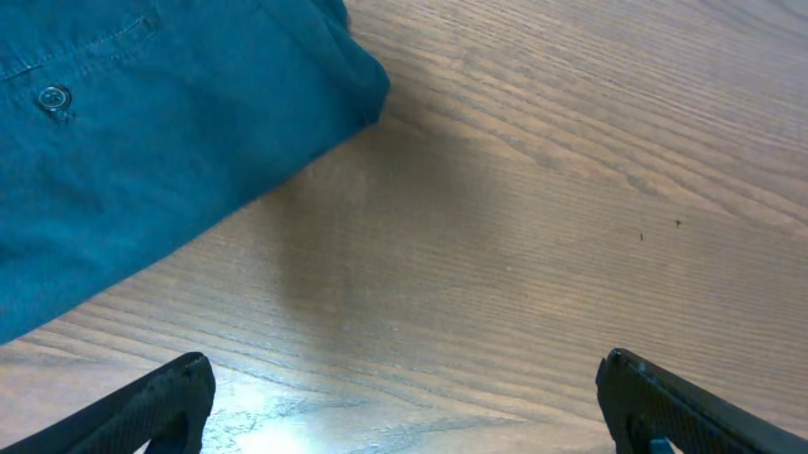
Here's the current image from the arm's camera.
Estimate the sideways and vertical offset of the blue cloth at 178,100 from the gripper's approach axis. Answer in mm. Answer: left by 128, up by 36
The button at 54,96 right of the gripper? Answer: Nope
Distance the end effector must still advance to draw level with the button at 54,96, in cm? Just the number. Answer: 15.8
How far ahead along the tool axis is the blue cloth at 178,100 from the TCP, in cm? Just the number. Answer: 16.6
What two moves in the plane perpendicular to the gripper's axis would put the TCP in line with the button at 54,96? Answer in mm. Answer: left by 191, up by 40
